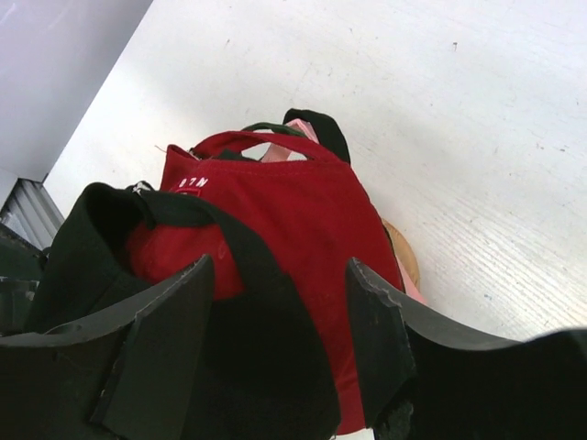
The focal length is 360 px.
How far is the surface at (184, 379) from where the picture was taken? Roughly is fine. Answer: That's 0.11 metres.
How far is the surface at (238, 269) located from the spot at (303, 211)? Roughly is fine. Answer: Around 0.04 metres.
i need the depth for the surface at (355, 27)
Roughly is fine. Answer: Estimated at 0.43 metres.
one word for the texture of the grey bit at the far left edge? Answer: ridged
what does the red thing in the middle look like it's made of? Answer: woven fabric
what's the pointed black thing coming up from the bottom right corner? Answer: It's one of the gripper's fingers.
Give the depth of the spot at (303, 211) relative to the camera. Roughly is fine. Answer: It's about 0.17 metres away.
